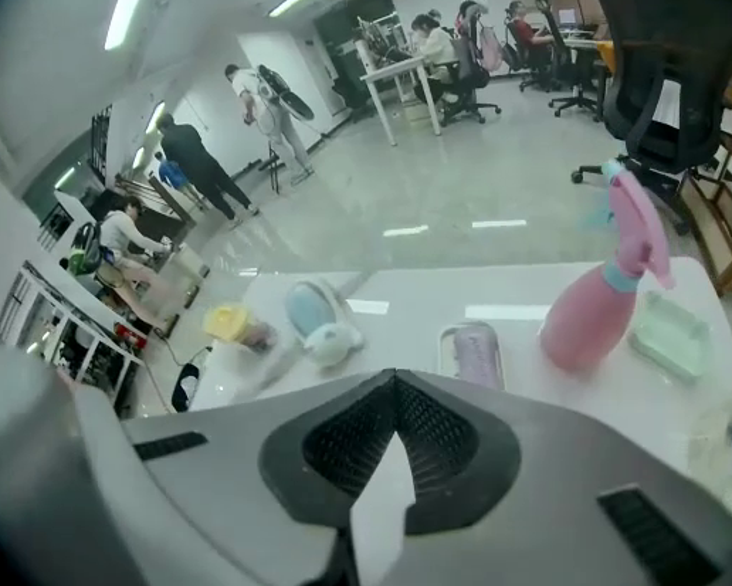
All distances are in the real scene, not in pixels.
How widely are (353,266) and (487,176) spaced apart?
0.966 m

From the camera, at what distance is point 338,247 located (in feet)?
4.184

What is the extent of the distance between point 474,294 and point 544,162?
1.369 meters

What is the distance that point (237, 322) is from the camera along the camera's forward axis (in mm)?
364

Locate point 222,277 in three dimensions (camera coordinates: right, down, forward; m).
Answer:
(-1.379, -0.120, 1.892)

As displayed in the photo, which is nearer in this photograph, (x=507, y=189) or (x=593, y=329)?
(x=593, y=329)

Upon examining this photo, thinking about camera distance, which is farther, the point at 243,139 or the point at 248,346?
the point at 243,139

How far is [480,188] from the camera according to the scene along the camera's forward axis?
101.4 centimetres

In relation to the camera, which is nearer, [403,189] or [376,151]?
[403,189]

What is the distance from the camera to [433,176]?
1.280 metres

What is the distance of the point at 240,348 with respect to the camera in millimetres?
454

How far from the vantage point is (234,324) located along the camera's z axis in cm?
36.5

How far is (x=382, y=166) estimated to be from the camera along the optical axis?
5.607 ft

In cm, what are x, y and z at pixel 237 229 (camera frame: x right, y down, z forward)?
(-169.1, -78.5, 255.1)

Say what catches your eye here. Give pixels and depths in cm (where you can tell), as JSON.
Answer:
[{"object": "spray bottle", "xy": [599, 311]}, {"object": "pale green tray", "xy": [670, 341]}, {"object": "white soap dish", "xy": [450, 341], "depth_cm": 26.0}]

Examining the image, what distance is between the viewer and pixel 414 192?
125.7 cm

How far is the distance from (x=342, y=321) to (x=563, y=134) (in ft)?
6.805

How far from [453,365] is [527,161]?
1.477m
